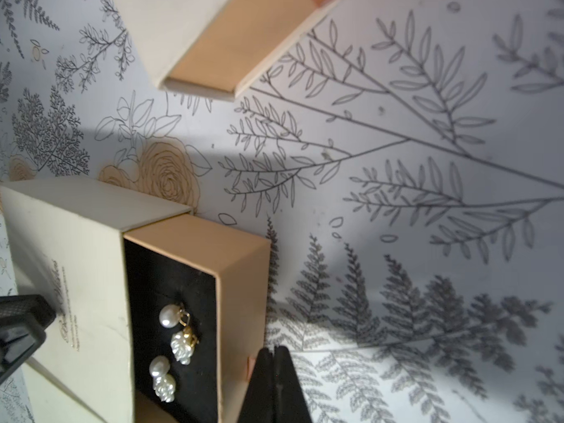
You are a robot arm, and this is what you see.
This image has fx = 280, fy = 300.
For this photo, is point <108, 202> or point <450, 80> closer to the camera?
The closer one is point <450, 80>.

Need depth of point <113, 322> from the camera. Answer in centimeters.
Looks like 10.6cm.

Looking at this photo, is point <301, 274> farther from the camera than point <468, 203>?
yes

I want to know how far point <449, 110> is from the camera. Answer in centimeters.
Point <449, 110> sits about 7.5cm away.

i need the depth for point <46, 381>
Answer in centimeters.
It's 14.9cm away.

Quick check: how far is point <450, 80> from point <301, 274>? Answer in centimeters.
Looks like 7.2cm.

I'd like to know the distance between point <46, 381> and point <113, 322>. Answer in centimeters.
I'd say 9.1cm.

